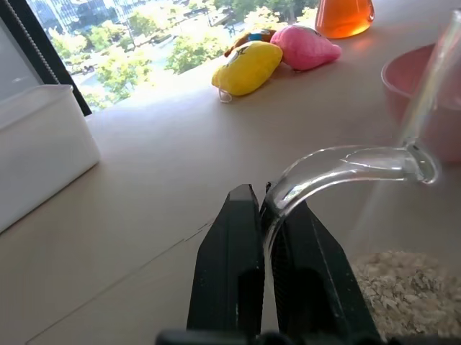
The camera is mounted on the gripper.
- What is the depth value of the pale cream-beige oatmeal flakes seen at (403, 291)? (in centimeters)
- Roughly 12 cm from the viewpoint.
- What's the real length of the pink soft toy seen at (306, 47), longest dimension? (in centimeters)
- Estimated 8 cm.
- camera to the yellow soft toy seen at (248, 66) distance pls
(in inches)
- It's roughly 14 in from the lens.
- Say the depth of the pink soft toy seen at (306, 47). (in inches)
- Close to 14 in.
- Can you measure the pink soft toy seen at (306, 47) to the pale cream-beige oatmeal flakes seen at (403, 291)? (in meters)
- Roughly 0.33 m.
